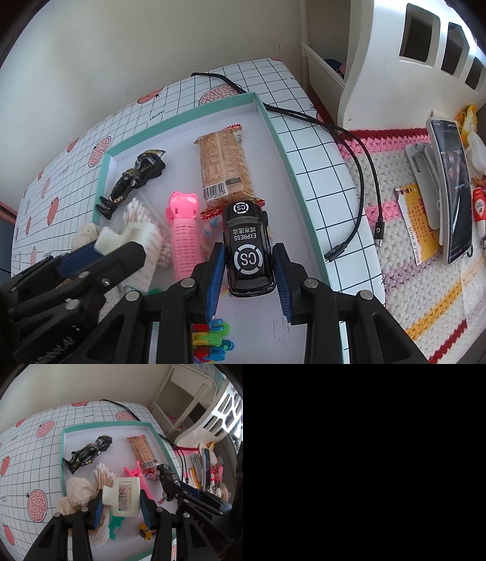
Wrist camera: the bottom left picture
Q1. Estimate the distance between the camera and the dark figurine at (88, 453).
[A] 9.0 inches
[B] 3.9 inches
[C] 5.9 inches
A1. [C]

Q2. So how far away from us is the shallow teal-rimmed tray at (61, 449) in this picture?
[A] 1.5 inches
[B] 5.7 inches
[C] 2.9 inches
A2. [B]

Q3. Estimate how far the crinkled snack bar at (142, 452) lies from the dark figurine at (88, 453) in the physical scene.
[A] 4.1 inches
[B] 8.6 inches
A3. [A]

